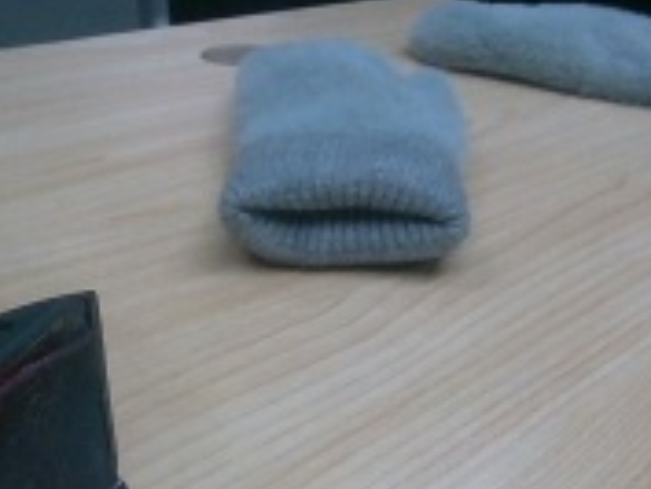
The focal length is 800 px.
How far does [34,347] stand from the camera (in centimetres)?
7.9

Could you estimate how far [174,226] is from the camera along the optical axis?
30.3cm

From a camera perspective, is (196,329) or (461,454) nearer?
(461,454)

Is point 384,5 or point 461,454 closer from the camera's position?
point 461,454

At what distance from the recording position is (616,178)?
13.64 inches

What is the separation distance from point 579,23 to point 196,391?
35.2 cm

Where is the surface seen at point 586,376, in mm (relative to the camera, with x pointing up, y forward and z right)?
(-37, 218, 74)

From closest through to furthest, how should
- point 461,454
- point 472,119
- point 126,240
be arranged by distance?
1. point 461,454
2. point 126,240
3. point 472,119

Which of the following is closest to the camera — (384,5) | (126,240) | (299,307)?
(299,307)

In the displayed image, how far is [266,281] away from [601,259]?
0.119m

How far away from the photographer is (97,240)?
0.959 ft

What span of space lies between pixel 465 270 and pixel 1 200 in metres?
0.178

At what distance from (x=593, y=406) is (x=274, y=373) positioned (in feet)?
0.287

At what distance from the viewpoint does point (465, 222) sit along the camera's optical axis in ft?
0.852

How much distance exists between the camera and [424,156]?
0.275 m

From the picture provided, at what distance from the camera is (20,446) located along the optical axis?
0.246 feet

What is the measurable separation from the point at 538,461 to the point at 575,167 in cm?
20.1

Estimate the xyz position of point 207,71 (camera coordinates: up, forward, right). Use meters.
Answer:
(0.099, 0.482, -0.066)

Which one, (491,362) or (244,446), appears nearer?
(244,446)

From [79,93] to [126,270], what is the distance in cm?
19.7

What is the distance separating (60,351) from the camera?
0.273ft

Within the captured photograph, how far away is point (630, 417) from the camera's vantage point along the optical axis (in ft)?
0.659

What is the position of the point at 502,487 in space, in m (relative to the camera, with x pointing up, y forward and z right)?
(-0.057, 0.180, 0.041)
